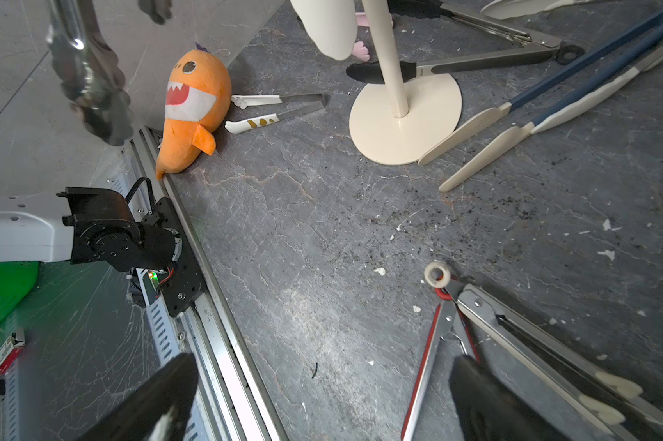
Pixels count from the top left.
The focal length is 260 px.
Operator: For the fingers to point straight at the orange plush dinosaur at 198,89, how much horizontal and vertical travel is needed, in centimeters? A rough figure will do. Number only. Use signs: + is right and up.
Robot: -20, +7
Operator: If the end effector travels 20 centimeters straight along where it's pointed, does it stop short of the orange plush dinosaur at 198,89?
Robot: Yes
